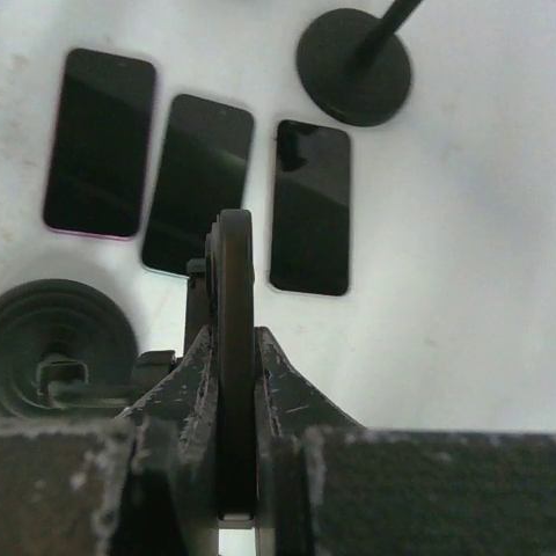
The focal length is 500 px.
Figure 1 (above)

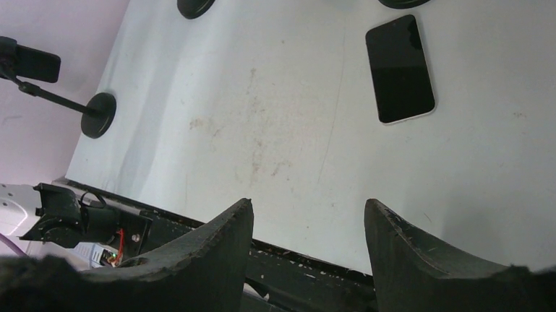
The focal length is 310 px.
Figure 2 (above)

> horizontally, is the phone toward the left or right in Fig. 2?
right
